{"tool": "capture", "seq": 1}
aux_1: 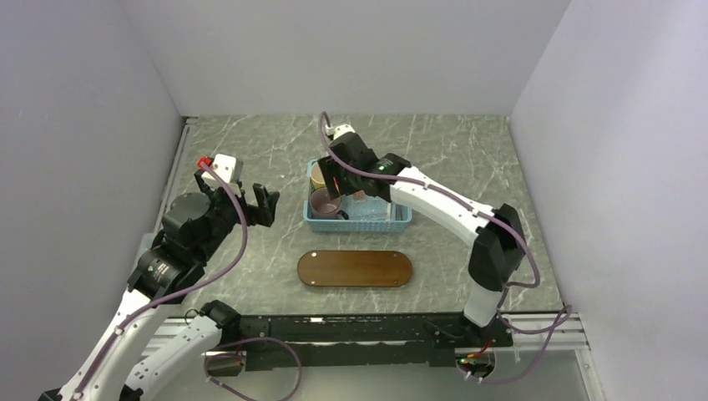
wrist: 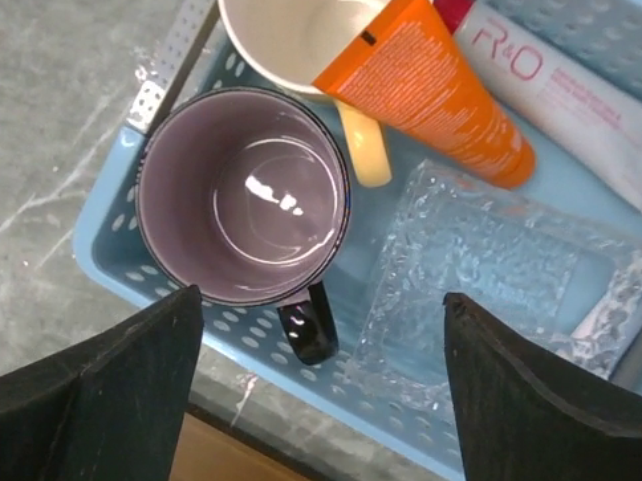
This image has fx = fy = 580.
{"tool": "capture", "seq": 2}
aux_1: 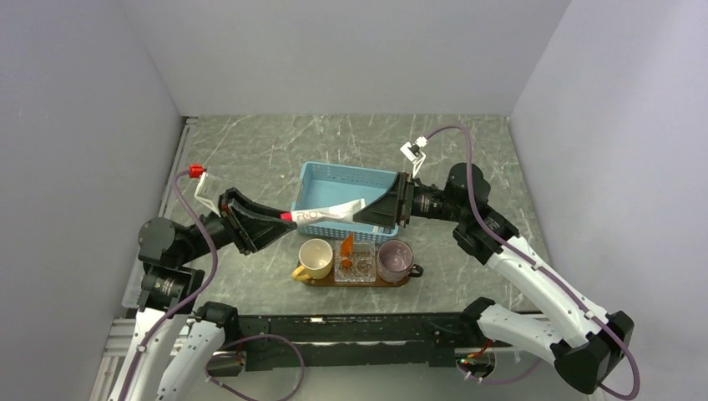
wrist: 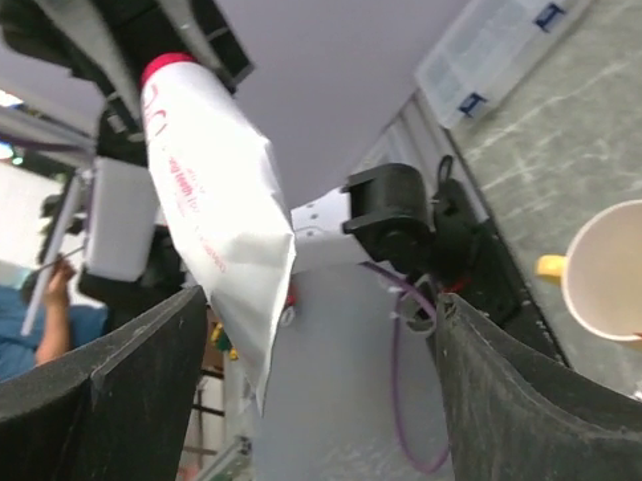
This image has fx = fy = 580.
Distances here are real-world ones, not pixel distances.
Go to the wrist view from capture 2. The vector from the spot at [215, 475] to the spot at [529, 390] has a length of 89.5 centimetres.
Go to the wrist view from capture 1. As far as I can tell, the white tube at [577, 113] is 28.0 centimetres from the camera.
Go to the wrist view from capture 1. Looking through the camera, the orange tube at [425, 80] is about 20.4 centimetres away.
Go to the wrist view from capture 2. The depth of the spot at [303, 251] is 55.9 centimetres.
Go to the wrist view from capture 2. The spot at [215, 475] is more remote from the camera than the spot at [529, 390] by 80.8 centimetres.
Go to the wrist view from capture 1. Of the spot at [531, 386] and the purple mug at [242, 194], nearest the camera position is the spot at [531, 386].
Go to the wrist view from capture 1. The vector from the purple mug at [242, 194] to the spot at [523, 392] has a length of 21.3 centimetres.
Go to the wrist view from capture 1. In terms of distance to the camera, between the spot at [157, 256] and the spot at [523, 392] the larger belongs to the spot at [157, 256].
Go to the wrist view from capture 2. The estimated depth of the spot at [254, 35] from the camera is 71.8 centimetres.
